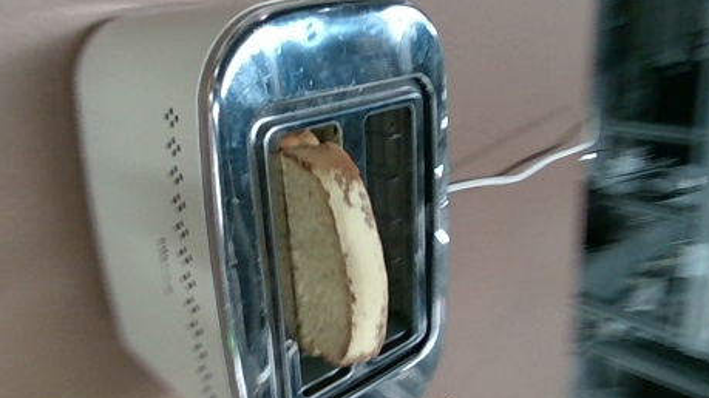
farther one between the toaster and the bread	The toaster.
